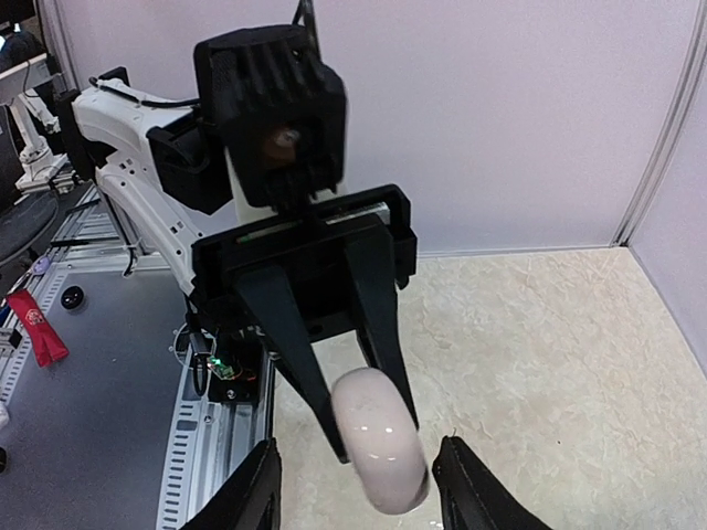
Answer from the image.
Between pixel x=643, y=428 and pixel x=44, y=287, the more distant from the lens is pixel x=44, y=287.
Subtracting the depth of pixel x=159, y=357 from that of pixel x=78, y=285 gives 10.1 cm.
Taking depth into account, pixel x=159, y=357 and pixel x=475, y=253 are 57.0 cm apart.
A straight line from pixel x=643, y=428 to pixel x=673, y=303 would be 30.3 cm long.
